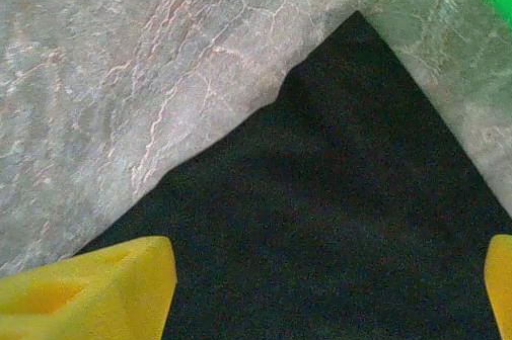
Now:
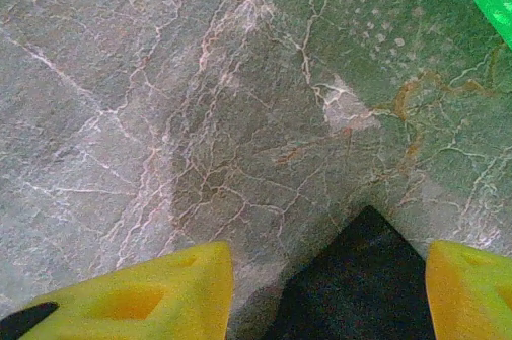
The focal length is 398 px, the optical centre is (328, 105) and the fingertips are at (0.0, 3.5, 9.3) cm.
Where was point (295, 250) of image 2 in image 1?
[283, 48]
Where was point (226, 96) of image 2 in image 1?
out of view
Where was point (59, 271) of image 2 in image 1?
[114, 52]
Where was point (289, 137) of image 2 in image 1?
out of view
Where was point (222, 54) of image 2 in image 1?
out of view
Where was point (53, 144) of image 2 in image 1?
out of view
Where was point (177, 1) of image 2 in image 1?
out of view
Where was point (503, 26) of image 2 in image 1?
out of view
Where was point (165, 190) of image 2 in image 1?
out of view
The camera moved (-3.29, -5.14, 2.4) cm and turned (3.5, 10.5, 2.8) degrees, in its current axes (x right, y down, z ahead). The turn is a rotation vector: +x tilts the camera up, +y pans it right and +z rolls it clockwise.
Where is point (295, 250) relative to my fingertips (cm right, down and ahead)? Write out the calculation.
Match in image 1: (283, 48)
Lens distortion: small
Without the rotation = (283, 48) rotated by (-3.5, -10.5, -2.8) degrees = (205, 75)
Shift in y = 75 - 250 = -175 px
Pixels from centre = 75 - 105 = -30 px
Depth = (focal length × move down - pixels from centre × move ahead) / shift = (398 × (-5.14) - (-30) × 2.4) / (-175) = (-2045.72 - (-72)) / (-175) = -1973.72 / (-175) = 11.3 cm
Right of the camera = (x - centre x) × depth / focal length = (295 - 328) × 11.3 / 398 = -0.9 cm
Down from the camera = (y - centre y) × depth / focal length = (250 - 105) × 11.3 / 398 = 4.1 cm
Offset = (right, down, depth) - fingertips = (-0.9, 4.1, 11.3) - (0.0, 3.5, 9.3) = (-0.9, 0.6, 2.0) cm
Between the fingers? maybe
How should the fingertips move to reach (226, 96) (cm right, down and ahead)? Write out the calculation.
Match in image 1: out of view, so can't triangulate
Depth ≈ 10.4 cm
Right of the camera = (x - centre x) × depth / focal length = (226 - 328) × 10.4 / 398 = -2.7 cm
Down from the camera = (y - centre y) × depth / focal length = (96 - 105) × 10.4 / 398 = -0.2 cm
Offset = (right, down, depth) - fingertips = (-2.7, -0.2, 10.4) - (0.0, 3.5, 9.3) = (-2.7, -3.7, 1.1) cm
Between the fingers? no
